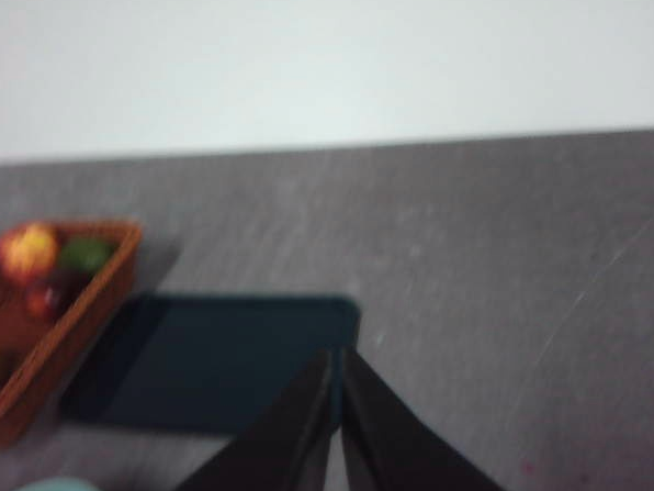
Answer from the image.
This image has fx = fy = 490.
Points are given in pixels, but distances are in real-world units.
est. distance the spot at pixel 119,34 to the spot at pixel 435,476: 82.4 cm
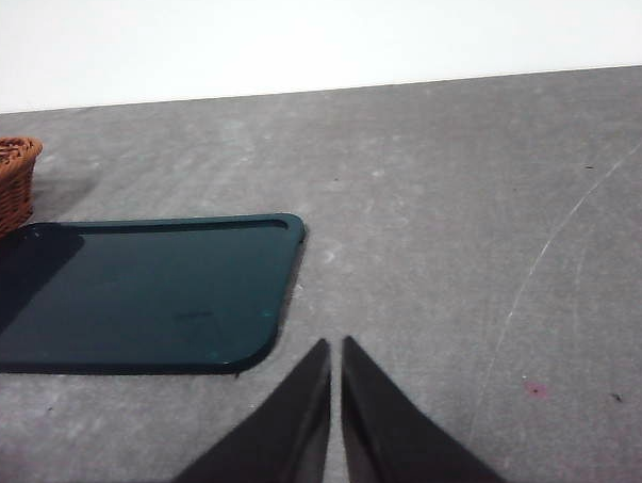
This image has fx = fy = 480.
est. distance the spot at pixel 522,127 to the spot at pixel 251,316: 36.8 cm
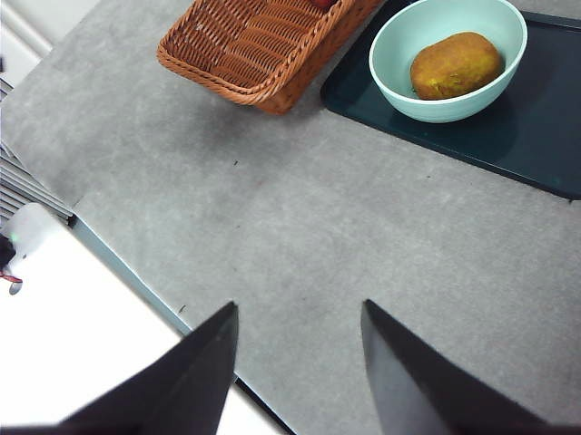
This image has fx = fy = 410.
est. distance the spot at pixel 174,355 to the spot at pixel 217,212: 32.8 cm
